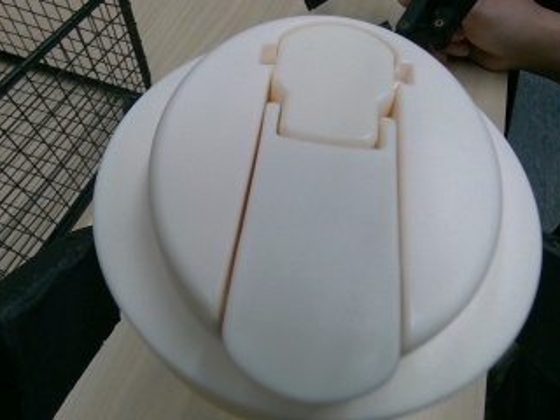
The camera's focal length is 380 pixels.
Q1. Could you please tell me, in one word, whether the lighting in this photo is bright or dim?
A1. Dim

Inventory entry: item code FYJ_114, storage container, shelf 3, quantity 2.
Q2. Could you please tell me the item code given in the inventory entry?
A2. FYJ_114

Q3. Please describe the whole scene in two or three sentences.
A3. A round, cream-coloured plastic lid with a long flip tab fills most of the view, seen from above over a light wood-look surface. A black wire mesh object stands at the left, and dark gripper parts show at the lower edges. Part of a person's hand is visible near the top right, next to a dark object.

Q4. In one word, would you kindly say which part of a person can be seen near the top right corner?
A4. Hand

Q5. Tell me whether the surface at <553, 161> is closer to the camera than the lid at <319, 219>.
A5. Nope

